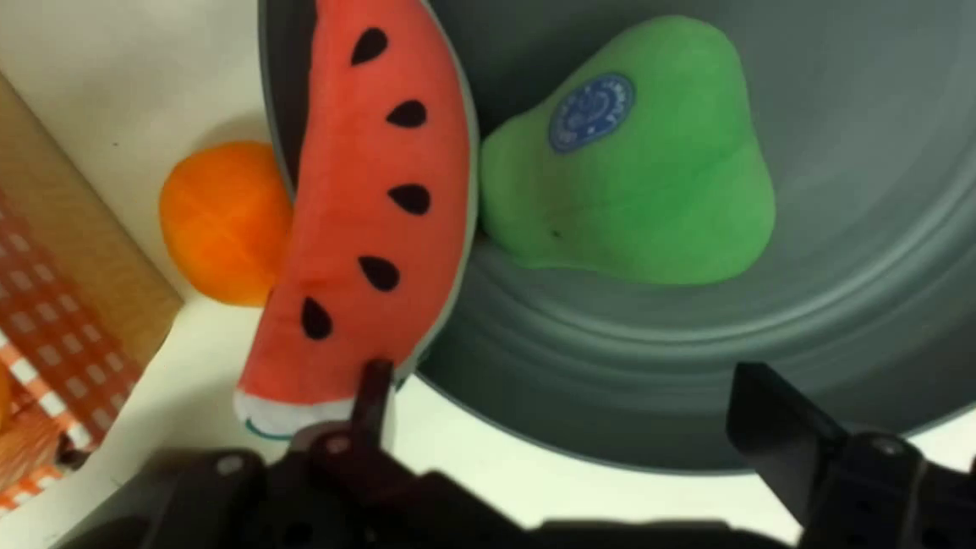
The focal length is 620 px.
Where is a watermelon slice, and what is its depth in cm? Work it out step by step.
Location: (375, 212)
Opposite edges: (293, 207), (470, 243)
Size in pixels = √((470 - 293)² + (243 - 207)²) = 181 px
True size ≈ 4.9 cm
Depth = focal length × true size / size in pixels = 620 × 4.9 / 181 = 16.8 cm
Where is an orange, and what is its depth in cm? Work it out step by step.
Location: (231, 222)
Opposite edges: (225, 142), (225, 303)
Size in pixels = 303 - 142 = 161 px
True size ≈ 5.2 cm
Depth = focal length × true size / size in pixels = 620 × 5.2 / 161 = 20.0 cm
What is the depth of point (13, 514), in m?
0.312
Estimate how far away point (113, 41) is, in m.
0.218
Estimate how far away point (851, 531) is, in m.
0.086
